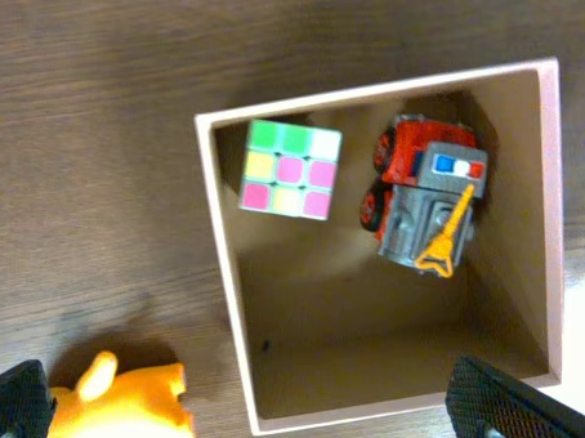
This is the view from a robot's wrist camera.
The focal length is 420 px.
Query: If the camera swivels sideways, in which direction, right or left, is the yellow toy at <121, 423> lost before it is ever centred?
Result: right
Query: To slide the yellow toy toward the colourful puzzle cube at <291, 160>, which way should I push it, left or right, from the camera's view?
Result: right
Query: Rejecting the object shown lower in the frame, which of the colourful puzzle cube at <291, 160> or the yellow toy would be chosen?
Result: the colourful puzzle cube
